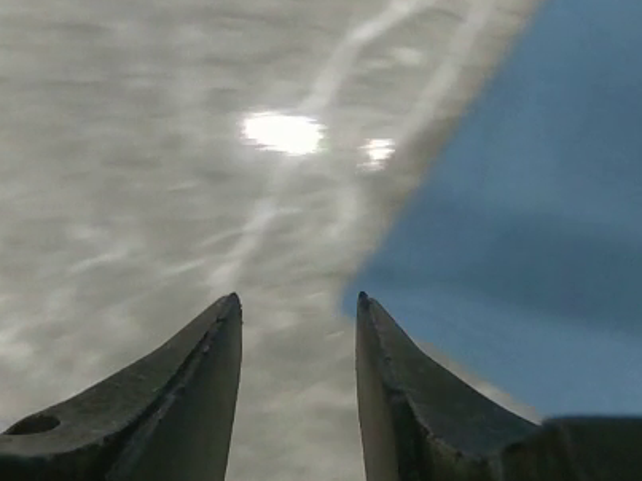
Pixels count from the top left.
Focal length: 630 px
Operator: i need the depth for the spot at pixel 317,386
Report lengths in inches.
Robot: 9.3
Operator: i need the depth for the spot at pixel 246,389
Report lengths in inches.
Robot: 9.8
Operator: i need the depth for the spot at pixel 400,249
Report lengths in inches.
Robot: 8.1
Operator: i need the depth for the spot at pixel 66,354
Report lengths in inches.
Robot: 11.0
